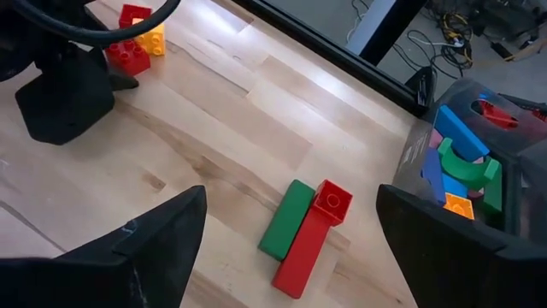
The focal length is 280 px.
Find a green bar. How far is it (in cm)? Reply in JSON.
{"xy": [282, 230], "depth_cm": 24.9}
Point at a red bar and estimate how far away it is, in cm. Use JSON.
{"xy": [289, 281], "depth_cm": 23.0}
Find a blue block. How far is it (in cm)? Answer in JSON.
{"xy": [470, 148], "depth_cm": 32.7}
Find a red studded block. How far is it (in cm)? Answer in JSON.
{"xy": [128, 56], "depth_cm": 29.1}
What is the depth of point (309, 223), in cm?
25.7
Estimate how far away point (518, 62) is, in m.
2.270
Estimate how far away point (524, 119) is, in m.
0.323
